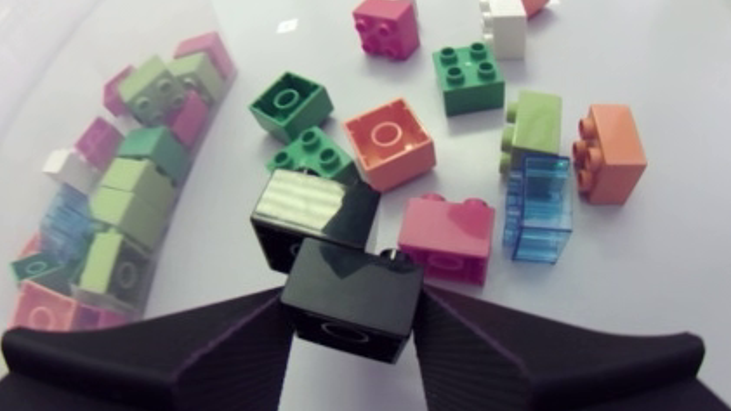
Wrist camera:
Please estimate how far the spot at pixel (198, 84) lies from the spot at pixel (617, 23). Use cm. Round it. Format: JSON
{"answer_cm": 28}
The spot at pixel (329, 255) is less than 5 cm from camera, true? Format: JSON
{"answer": false}
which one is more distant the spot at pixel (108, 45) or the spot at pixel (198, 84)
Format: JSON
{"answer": "spot at pixel (198, 84)"}
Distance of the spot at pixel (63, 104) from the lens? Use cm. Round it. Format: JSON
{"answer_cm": 12}
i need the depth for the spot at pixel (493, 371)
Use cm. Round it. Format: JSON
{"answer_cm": 5}
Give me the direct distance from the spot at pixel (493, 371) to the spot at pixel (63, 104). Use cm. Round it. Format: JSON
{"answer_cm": 17}
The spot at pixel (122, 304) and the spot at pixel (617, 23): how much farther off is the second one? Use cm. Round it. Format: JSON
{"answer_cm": 4}
